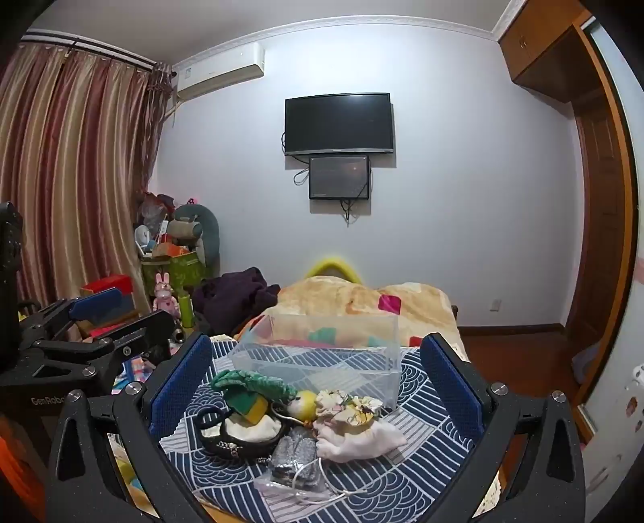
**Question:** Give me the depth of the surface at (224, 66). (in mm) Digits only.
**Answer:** 1410

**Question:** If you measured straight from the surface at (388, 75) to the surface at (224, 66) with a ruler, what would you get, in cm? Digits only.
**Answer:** 126.9

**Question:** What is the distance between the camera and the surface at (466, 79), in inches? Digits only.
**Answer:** 45.7

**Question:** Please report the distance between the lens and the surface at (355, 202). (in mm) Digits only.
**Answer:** 1594

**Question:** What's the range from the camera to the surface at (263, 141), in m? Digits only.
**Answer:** 1.631

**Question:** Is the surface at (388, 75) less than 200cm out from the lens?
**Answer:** yes

